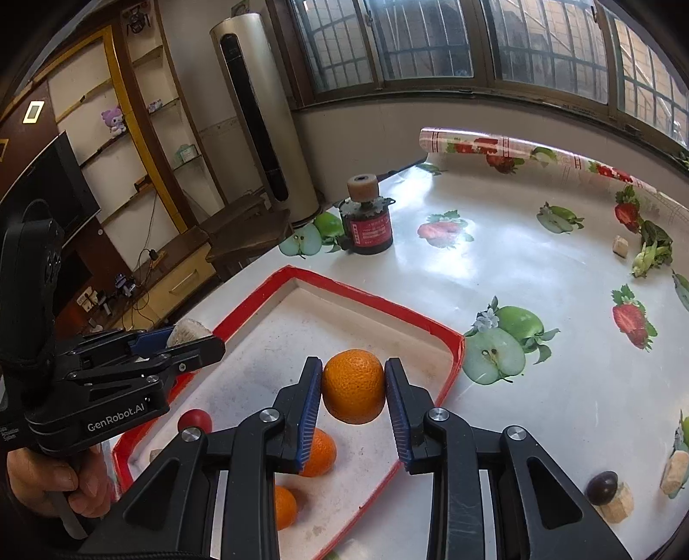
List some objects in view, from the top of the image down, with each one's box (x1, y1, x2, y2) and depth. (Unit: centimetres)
- dark glass bottle: [338, 174, 395, 255]; 28.2 cm
- dark wooden chair: [200, 195, 292, 281]; 111.8 cm
- white tray: [127, 267, 462, 560]; 26.3 cm
- beige block: [166, 318, 212, 348]; 16.1 cm
- red ball: [177, 409, 213, 434]; 17.9 cm

